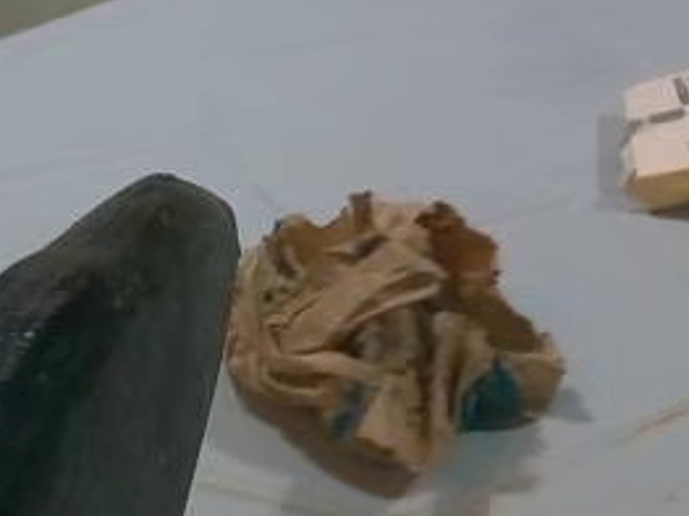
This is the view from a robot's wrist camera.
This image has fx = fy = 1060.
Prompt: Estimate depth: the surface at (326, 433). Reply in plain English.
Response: From the viewpoint of this photo, the surface at (326, 433) is 25.9cm away.

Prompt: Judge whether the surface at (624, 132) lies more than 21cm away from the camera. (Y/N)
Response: Y

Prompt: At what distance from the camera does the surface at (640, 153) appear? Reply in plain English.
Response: Seen from the camera, the surface at (640, 153) lies at a depth of 37.2cm.

